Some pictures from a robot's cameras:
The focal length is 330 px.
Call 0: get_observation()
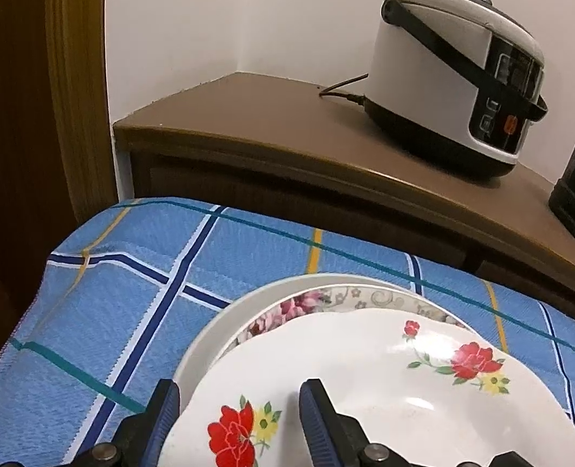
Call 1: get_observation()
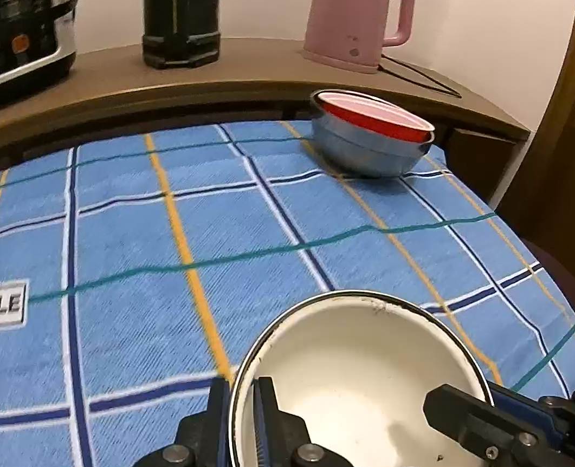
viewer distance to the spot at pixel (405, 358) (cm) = 13
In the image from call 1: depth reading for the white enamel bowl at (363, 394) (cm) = 13
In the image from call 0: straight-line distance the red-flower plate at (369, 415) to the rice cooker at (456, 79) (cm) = 30
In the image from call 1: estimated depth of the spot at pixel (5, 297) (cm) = 15
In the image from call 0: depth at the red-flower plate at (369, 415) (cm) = 13
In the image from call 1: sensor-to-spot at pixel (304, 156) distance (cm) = 33
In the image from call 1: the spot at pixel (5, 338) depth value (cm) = 13
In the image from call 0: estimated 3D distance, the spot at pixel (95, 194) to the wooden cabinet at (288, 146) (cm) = 18
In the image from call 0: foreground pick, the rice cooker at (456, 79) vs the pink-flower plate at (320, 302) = pink-flower plate
